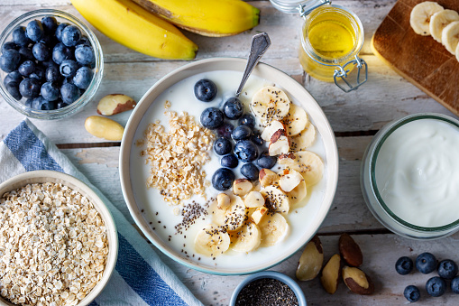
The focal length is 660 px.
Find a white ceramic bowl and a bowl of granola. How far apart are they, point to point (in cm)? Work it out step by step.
White ceramic bowl: at (143, 195), depth ≈ 49.1 cm
Bowl of granola: at (228, 166), depth ≈ 48.0 cm
Offset in the image plane ≈ 6.7 cm
Depth offset = 49.1 - 48.0 = 1.1 cm
Total distance = √(offset in the image plane² + depth offset²) = √(6.7² + 1.1²) = 6.8 cm
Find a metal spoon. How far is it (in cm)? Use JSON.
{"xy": [254, 56], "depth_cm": 47.0}
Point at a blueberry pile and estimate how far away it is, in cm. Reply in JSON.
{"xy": [233, 137], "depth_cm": 48.2}
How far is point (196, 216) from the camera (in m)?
0.48
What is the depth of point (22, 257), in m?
0.48
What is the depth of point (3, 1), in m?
0.53
